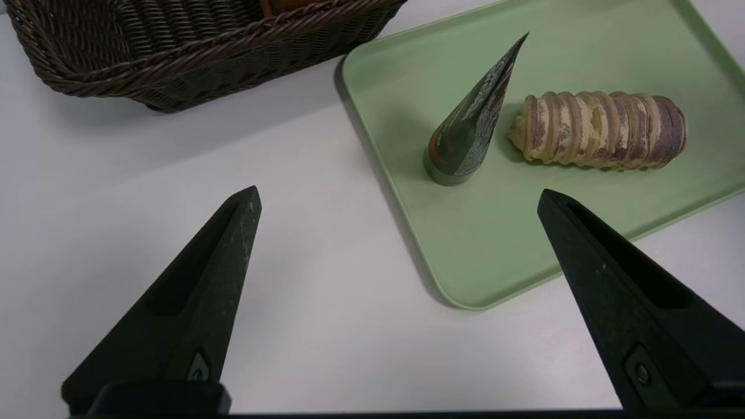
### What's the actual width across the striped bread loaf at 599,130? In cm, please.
~7cm

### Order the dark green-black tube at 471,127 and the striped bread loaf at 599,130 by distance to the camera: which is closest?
the dark green-black tube

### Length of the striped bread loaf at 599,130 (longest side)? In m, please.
~0.15m

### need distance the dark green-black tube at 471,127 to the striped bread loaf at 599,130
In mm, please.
~154mm

